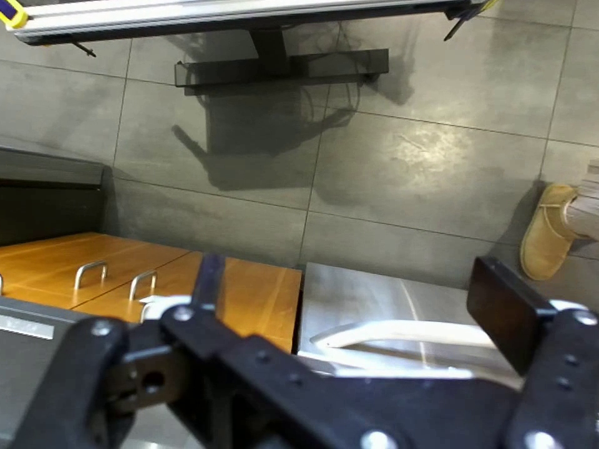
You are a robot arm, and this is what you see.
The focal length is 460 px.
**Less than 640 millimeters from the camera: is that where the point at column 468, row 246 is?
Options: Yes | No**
No

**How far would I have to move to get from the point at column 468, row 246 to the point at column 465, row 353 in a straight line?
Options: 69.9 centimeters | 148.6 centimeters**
69.9 centimeters

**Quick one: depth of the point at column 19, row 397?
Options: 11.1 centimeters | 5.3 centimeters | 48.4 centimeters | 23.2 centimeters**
48.4 centimeters

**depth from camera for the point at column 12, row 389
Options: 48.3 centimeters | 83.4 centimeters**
48.3 centimeters

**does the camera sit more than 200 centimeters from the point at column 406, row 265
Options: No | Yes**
No

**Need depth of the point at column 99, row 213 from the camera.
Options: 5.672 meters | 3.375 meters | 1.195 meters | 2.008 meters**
1.195 meters

